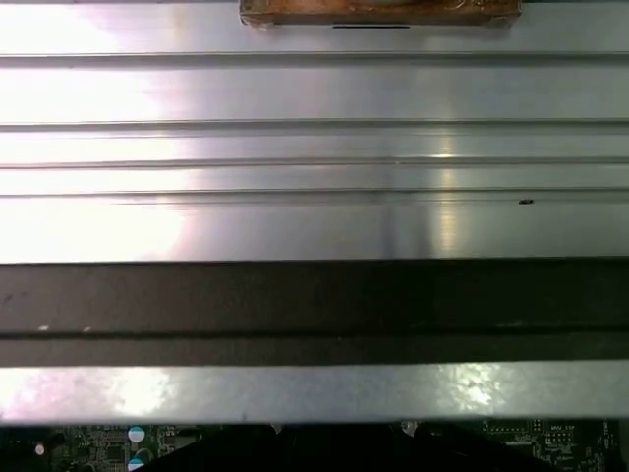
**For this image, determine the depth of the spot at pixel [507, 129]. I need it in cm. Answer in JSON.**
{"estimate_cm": 22.9}

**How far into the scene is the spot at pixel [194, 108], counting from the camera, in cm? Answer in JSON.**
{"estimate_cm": 22.4}

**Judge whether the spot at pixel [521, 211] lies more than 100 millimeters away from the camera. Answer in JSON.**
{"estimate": true}

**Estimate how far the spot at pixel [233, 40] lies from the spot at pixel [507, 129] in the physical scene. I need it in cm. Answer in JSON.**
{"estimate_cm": 16.8}

